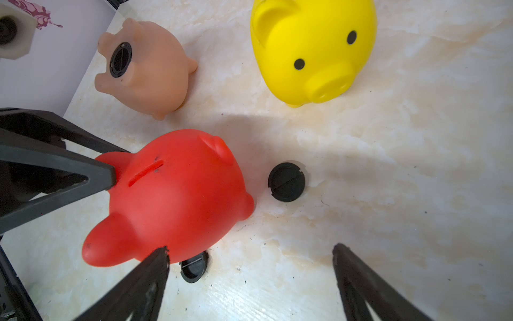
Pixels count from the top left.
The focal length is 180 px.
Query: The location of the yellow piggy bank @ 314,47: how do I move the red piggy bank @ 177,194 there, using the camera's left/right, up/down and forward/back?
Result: 4 in right, then 4 in up, then 0 in forward
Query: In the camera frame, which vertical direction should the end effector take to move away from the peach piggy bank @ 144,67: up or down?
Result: Down
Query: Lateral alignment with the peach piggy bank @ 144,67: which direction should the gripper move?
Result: Left
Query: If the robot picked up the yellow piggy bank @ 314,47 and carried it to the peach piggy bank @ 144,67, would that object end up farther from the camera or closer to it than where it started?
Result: Farther
